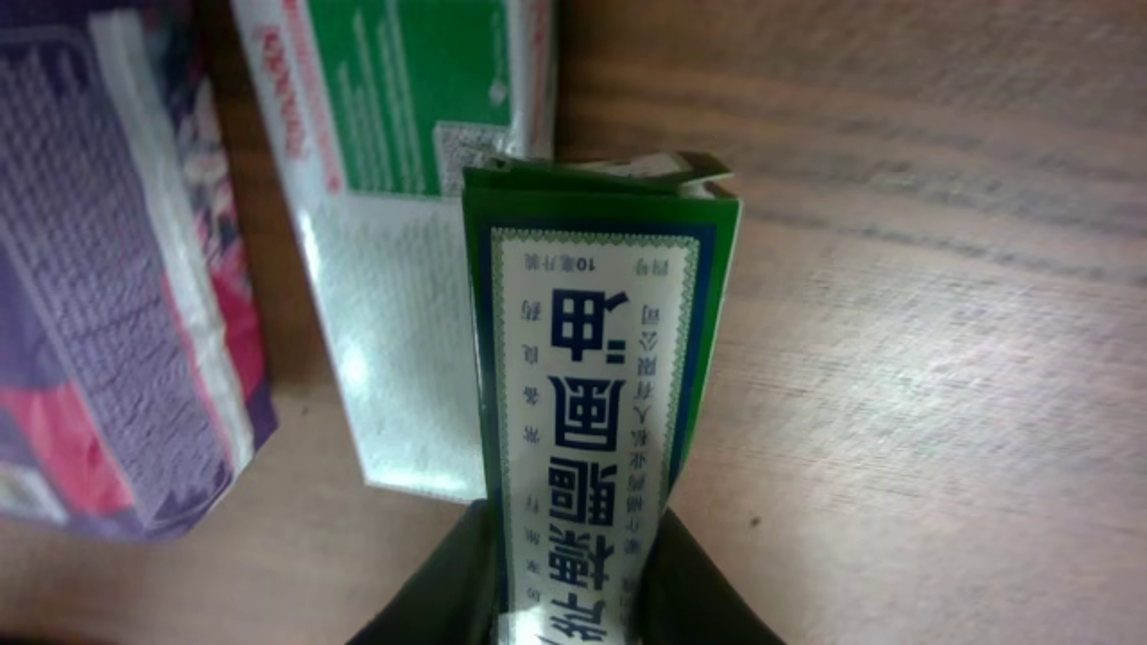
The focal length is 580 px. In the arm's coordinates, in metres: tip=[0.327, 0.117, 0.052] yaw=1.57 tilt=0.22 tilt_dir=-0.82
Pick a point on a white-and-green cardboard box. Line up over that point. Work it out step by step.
White-and-green cardboard box: at (404, 83)
Where the gripper would land: (567, 533)
Error right in the picture ≈ -0.035 m
Error up in the picture ≈ 0.061 m
Picture right, in the arm's axes = (cos(yaw), sin(yaw)) = (cos(1.57), sin(1.57)) = (0.001, 1.000)
Picture up, in the arm's axes = (-sin(yaw), cos(yaw)) = (-1.000, 0.001)
Move = error right × picture right + error up × picture up = -0.035 × (0.001, 1.000) + 0.061 × (-1.000, 0.001) = (-0.061, -0.035) m
Goal = tip + move = (0.327, 0.117) + (-0.061, -0.035) = (0.266, 0.082) m
Length of the move = √((-0.061)² + (-0.035)²) = 0.070 m
Lined up before moving (within 0.02 m)? 0.070 ≥ 0.02, so no
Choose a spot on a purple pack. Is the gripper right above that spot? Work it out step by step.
Purple pack: at (137, 418)
Where the gripper would land: (567, 533)
Error right in the picture ≈ -0.097 m
Error up in the picture ≈ -0.004 m
Picture right, in the arm's axes = (cos(yaw), sin(yaw)) = (cos(1.57), sin(1.57)) = (0.001, 1.000)
Picture up, in the arm's axes = (-sin(yaw), cos(yaw)) = (-1.000, 0.001)
Move = error right × picture right + error up × picture up = -0.097 × (0.001, 1.000) + (-0.004) × (-1.000, 0.001) = (0.004, -0.097) m
Goal = tip + move = (0.327, 0.117) + (0.004, -0.097) = (0.331, 0.020) m
Length of the move = √(0.004² + (-0.097)²) = 0.097 m
Lined up (within 0.02 m)? 0.097 ≥ 0.02, so no
